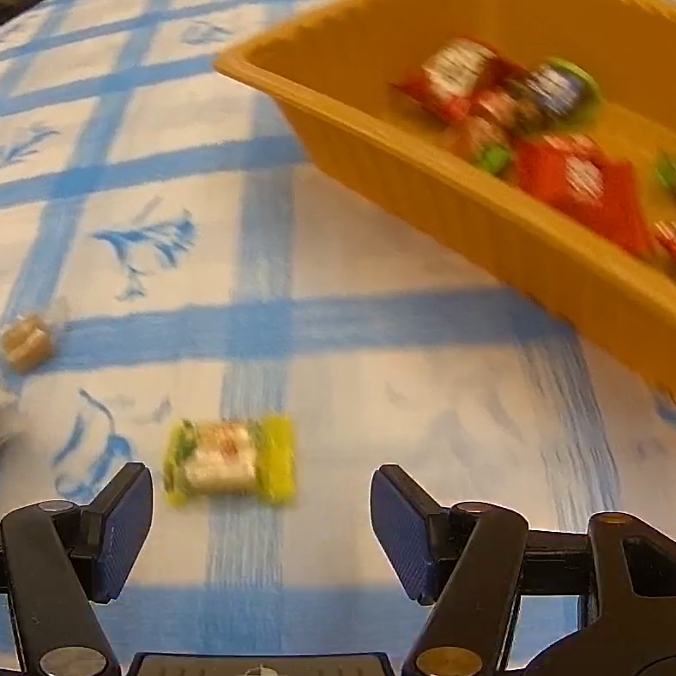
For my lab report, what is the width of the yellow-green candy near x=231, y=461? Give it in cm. Around 2.6 centimeters, I'd say.
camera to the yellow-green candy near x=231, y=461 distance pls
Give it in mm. About 206 millimeters.
